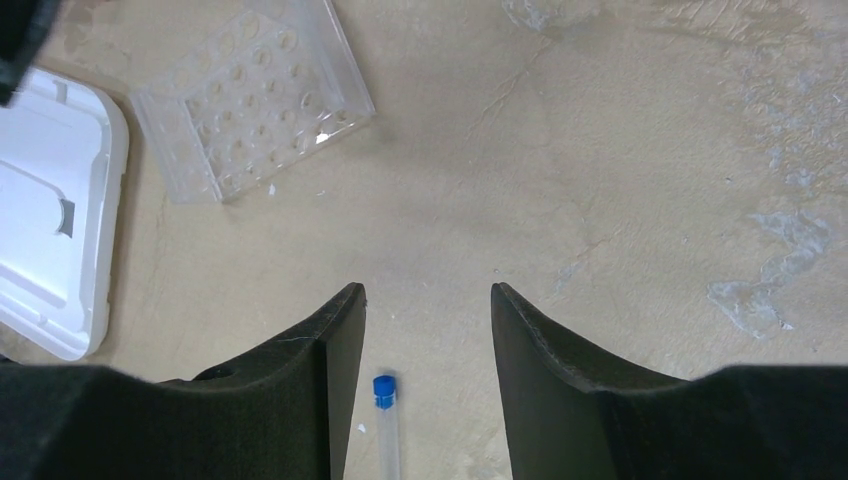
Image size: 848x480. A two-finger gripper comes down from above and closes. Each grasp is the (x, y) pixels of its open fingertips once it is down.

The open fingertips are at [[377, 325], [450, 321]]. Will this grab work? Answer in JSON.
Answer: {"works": false, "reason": "misses"}

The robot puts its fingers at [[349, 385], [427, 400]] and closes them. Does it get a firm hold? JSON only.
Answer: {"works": true}

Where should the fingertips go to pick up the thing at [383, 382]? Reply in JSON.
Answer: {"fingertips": [[363, 389], [413, 394]]}

